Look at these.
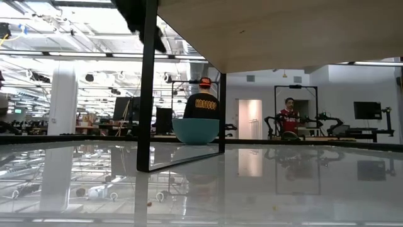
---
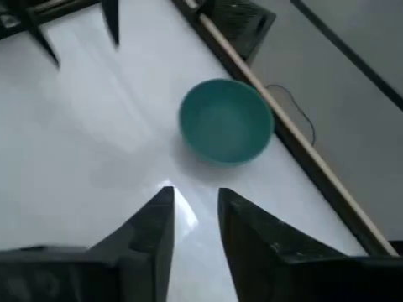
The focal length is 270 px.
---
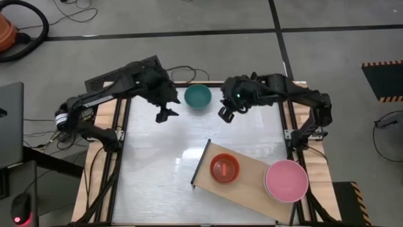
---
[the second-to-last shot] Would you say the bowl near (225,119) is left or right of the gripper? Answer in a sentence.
I'd say right.

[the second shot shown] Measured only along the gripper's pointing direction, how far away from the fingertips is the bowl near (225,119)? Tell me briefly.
About 389 millimeters along the axis.

